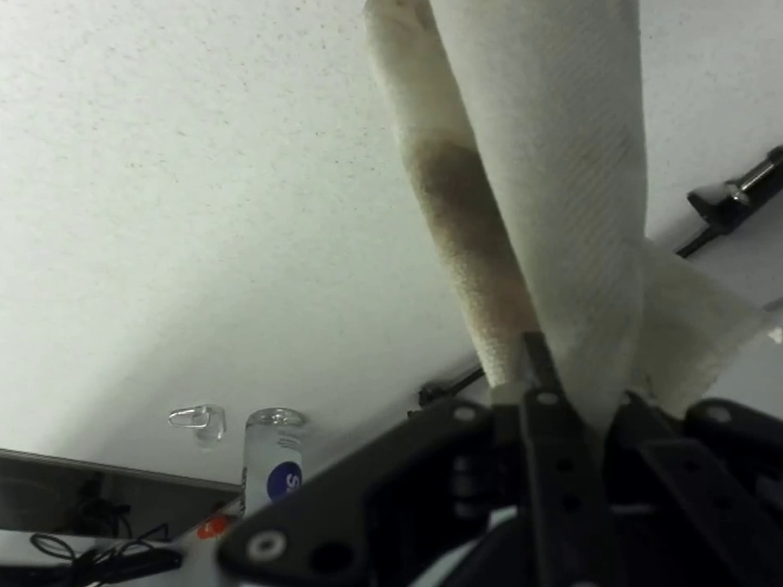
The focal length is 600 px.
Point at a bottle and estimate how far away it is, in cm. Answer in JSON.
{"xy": [273, 461], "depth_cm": 73.3}
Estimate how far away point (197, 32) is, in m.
0.37
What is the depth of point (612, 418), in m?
0.12
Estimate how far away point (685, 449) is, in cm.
10.1
